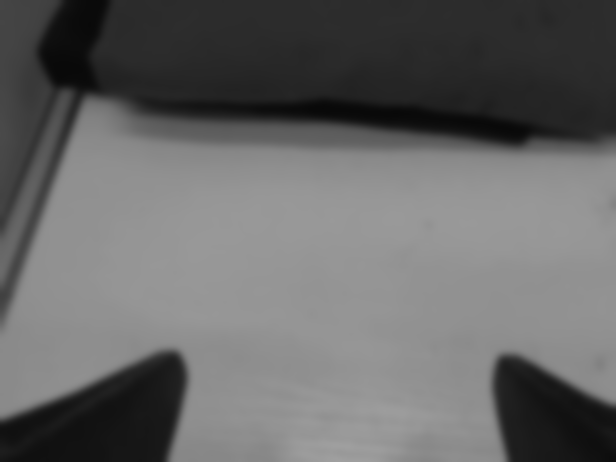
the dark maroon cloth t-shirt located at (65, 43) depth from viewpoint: 271 mm
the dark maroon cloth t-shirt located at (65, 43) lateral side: Left
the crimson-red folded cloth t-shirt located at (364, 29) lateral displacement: Right: 7 mm
